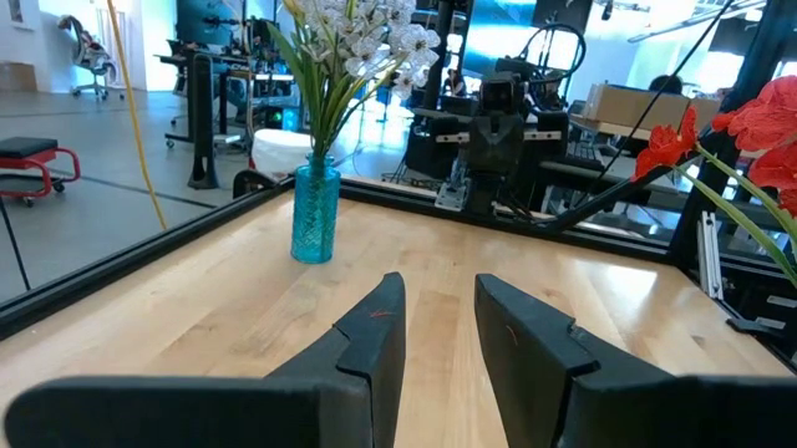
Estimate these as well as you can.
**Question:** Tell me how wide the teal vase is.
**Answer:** 2.1 in

